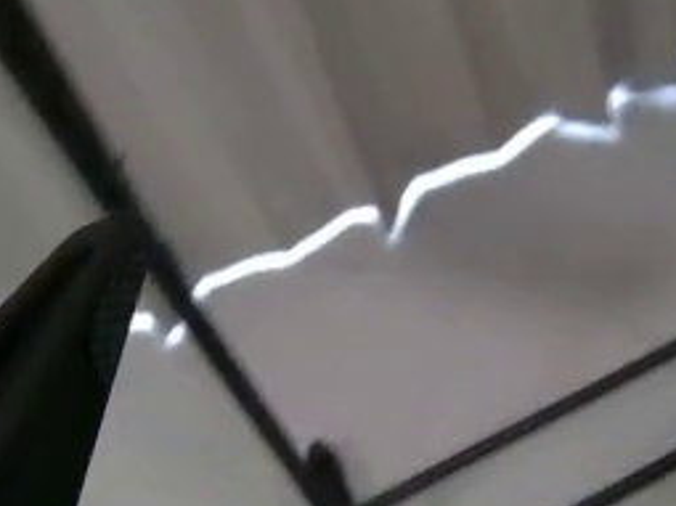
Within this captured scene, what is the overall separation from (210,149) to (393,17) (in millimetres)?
362

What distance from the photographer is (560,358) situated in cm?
114.8

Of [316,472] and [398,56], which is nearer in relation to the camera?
[316,472]

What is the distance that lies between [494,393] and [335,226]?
0.51m

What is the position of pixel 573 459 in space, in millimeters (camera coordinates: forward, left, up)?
(1018, -286, -251)

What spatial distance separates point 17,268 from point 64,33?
0.39 m

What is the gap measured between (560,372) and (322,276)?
1.559 feet

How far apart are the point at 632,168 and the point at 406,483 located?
26.45 inches

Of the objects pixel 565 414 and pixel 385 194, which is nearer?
pixel 565 414

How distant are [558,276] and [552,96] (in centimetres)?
40.8

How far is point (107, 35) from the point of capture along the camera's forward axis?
126.8 cm

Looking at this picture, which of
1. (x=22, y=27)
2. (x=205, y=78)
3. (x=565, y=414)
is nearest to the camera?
(x=22, y=27)

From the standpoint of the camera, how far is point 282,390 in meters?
1.29

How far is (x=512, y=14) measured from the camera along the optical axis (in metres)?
1.43

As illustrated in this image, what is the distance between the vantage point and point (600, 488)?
0.98 metres

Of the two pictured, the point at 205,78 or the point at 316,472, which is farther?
the point at 205,78

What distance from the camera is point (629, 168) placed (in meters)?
1.40

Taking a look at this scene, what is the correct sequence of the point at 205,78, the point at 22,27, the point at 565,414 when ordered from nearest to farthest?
the point at 22,27
the point at 565,414
the point at 205,78

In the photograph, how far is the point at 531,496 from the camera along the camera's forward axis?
1.00 m

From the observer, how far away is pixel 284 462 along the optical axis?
2.818 ft

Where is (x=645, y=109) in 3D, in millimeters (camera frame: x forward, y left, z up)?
(1508, -553, 256)

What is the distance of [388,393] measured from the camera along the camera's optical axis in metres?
1.21

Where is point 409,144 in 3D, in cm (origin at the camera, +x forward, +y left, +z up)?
(150.9, -12.8, 18.9)
